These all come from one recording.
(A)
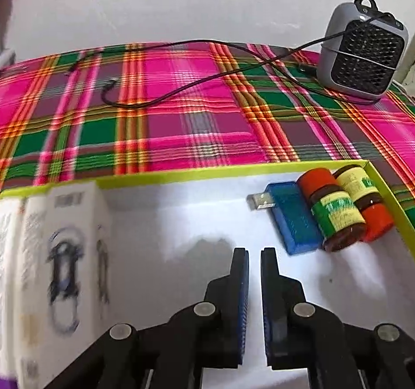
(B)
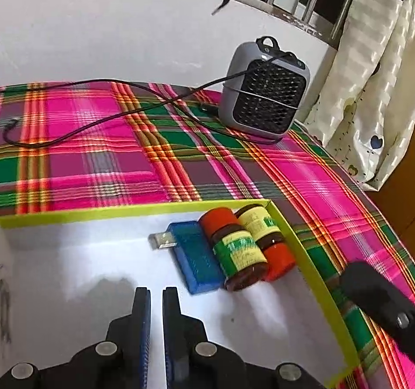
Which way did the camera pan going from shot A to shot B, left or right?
Right
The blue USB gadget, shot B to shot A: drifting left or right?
Right
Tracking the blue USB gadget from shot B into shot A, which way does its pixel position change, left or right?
Right
